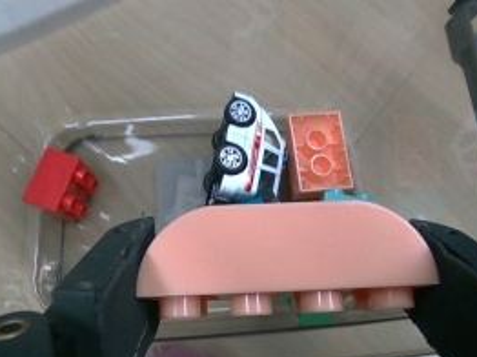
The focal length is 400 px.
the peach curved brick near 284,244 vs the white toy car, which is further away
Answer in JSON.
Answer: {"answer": "white toy car"}
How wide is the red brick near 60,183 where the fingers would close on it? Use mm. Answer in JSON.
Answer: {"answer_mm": 33}
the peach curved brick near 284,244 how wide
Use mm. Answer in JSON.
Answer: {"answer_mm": 17}
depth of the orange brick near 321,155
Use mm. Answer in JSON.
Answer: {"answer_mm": 231}
